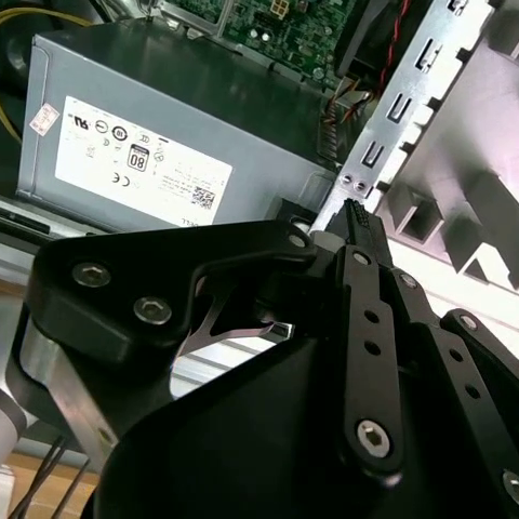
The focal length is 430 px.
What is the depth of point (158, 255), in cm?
8.9
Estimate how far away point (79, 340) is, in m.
0.073
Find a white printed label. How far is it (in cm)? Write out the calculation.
Location: (115, 159)
Edge pixels: (61, 136), (220, 200)
Span in the image = sqrt((220 - 61)^2 + (200 - 136)^2) = 171 px
Real span: about 7.7 cm
Depth = focal length * real span / span in the image = 430 * 7.7 / 171 = 19.4 cm
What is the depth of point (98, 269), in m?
0.079
